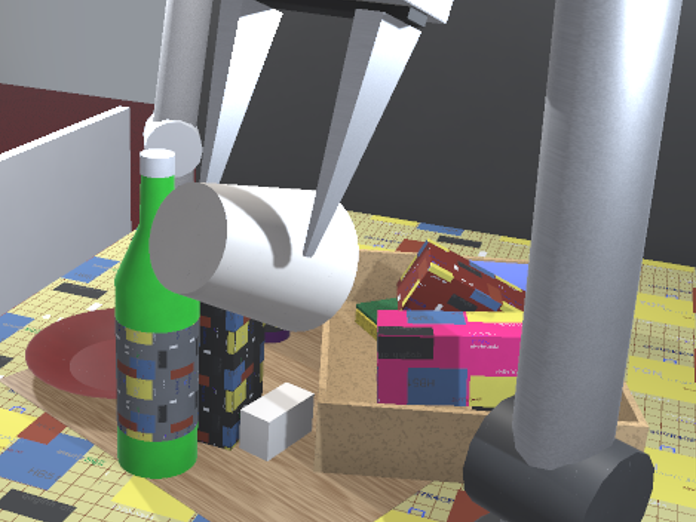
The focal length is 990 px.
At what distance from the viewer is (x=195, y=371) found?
0.900 meters

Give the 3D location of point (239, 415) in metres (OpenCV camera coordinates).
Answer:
(-0.106, 0.152, 0.969)

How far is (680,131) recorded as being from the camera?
4.803ft

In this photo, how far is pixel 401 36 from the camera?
1.445ft

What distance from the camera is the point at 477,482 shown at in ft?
2.549

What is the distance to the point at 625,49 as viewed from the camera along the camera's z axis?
1.989 feet

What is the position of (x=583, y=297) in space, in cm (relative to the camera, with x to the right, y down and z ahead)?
(15.7, 2.4, 67.6)

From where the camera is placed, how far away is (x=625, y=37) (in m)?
0.603

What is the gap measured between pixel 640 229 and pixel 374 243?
870 mm

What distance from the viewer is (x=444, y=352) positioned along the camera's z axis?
3.219ft

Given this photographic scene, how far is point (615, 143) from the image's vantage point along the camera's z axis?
0.630 m

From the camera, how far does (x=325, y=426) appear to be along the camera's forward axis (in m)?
0.925

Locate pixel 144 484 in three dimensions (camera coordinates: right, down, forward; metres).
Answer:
(-0.187, 0.205, 0.904)
